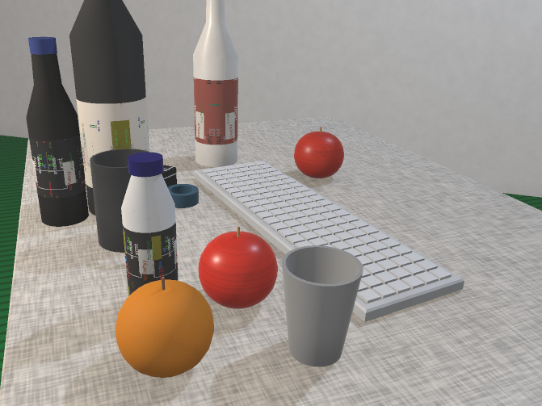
Question: At what distance from the camera does the cup at (317, 303) appear?
(A) 5 inches (B) 15 inches (C) 9 inches (D) 3 inches
Answer: (B)

Question: At what distance from the camera does the bottle at (107, 73) appear?
(A) 11 inches (B) 24 inches
Answer: (B)

Question: At what distance from the camera does the surface at (37, 81) appear?
(A) 45 inches (B) 23 inches
Answer: (B)

Question: At what distance from the camera does the surface at (37, 146) appear?
(A) 11 inches (B) 24 inches (C) 5 inches (D) 3 inches
Answer: (B)

Question: At what distance from the camera does the surface at (122, 34) appear?
(A) 37 inches (B) 60 inches (C) 23 inches
Answer: (C)

Question: At what distance from the camera does the surface at (162, 287) appear?
(A) 15 inches (B) 9 inches (C) 26 inches (D) 44 inches
Answer: (A)

Question: Compute the depth of the surface at (97, 400) in camera coordinates.
(A) 23 inches (B) 6 inches (C) 9 inches (D) 15 inches
Answer: (D)

Question: How much further from the lens than the surface at (50, 165) is the surface at (199, 98)?
(A) 6 inches (B) 9 inches (C) 4 inches
Answer: (B)

